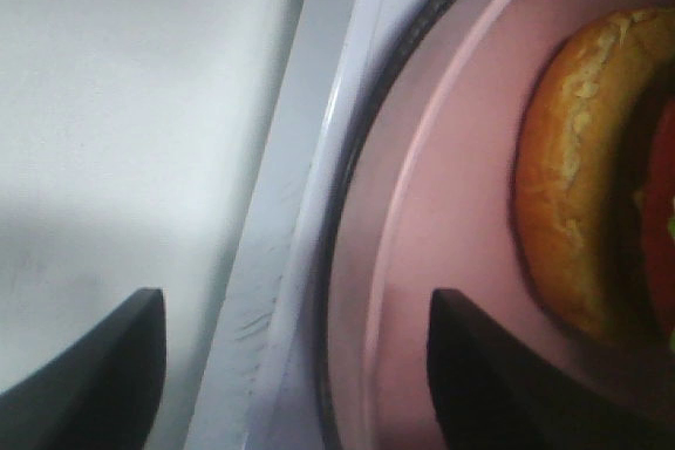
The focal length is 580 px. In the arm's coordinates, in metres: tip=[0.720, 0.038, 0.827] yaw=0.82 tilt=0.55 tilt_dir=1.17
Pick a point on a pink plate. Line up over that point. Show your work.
Pink plate: at (425, 217)
Spot straight below the gripper: (176, 238)
Error right in the image ≈ 0.059 m
Error up in the image ≈ 0.010 m
Image right, in the arm's axes = (cos(yaw), sin(yaw)) = (cos(0.82), sin(0.82)) = (0.682, 0.731)
Image up, in the arm's axes = (-sin(yaw), cos(yaw)) = (-0.731, 0.682)
Move = error right × image right + error up × image up = 0.059 × (0.682, 0.731) + 0.010 × (-0.731, 0.682) = (0.033, 0.050) m
Target = tip + move = (0.720, 0.038) + (0.033, 0.050) = (0.753, 0.088) m
Length of the move = √(0.033² + 0.050²) = 0.060 m
Lined up before the move (within 0.02 m)? 0.060 ≥ 0.02, so no
